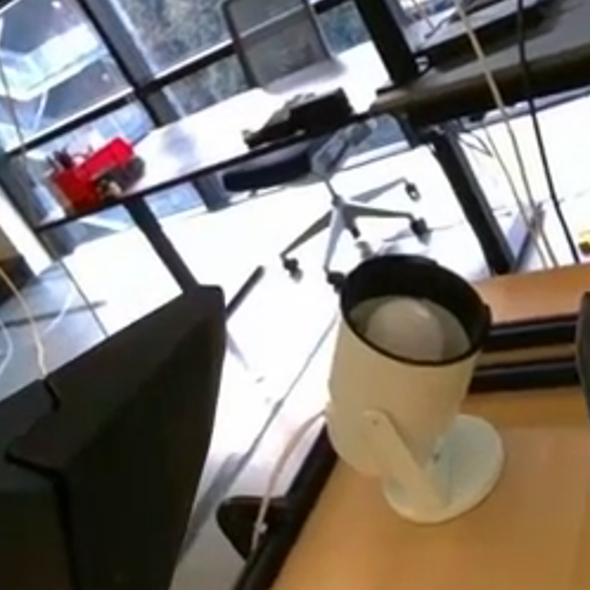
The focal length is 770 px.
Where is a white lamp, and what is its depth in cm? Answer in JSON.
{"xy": [411, 337], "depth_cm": 54.4}
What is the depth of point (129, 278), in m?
4.268
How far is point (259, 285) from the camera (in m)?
3.461
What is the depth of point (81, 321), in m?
4.050
